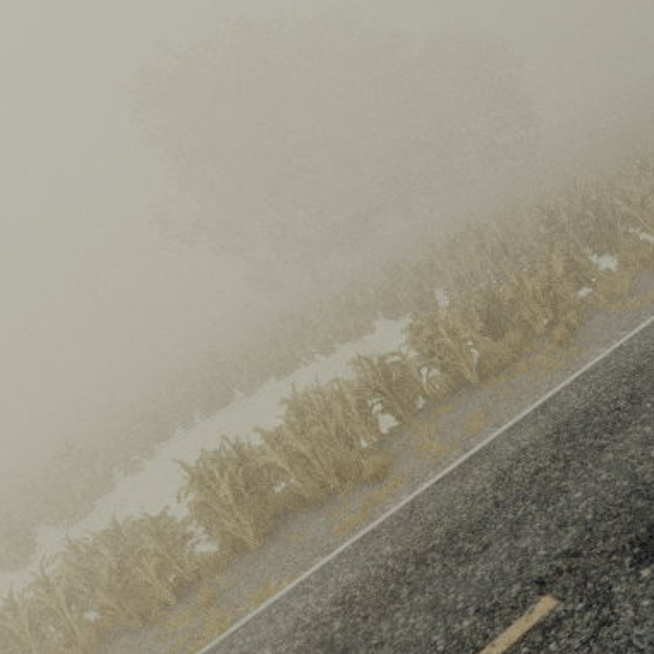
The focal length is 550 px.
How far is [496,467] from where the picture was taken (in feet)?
25.9

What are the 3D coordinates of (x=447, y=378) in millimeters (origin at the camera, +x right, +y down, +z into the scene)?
(2740, 1175, 12012)

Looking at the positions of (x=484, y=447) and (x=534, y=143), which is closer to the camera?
(x=484, y=447)

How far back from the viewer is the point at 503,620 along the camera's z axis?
5219 millimetres

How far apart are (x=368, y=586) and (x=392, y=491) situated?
250 cm

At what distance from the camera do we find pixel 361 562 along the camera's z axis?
7678 millimetres

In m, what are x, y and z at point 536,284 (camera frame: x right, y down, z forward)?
(5.09, -1.02, 12.77)

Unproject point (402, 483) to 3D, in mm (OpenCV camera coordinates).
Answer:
(1365, 2775, 9425)

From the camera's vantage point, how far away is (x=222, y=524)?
1007cm

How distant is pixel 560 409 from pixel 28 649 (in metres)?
10.8

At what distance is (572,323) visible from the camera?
11479mm

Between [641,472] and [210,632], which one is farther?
[210,632]

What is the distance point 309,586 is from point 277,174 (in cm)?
2969

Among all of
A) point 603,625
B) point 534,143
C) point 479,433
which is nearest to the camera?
point 603,625

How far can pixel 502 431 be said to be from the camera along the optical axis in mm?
8871

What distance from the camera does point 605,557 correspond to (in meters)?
5.19

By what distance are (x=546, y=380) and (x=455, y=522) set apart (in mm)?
4072

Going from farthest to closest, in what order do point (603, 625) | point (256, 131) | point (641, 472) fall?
point (256, 131), point (641, 472), point (603, 625)

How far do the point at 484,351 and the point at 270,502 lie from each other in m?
5.62

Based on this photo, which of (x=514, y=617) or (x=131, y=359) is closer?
(x=514, y=617)

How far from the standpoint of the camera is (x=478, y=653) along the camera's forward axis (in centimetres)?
505

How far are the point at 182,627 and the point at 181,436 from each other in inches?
627
